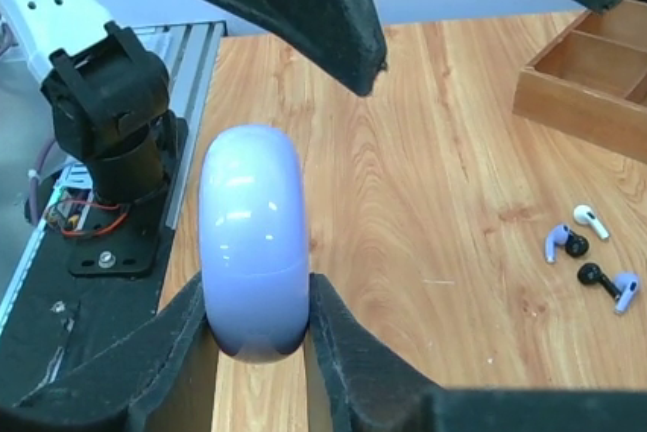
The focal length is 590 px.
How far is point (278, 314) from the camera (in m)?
0.106
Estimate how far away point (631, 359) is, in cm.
37.9
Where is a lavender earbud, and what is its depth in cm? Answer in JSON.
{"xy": [574, 244], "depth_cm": 44.1}
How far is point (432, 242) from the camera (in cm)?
46.7
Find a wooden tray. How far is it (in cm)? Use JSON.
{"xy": [638, 84], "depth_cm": 52.5}
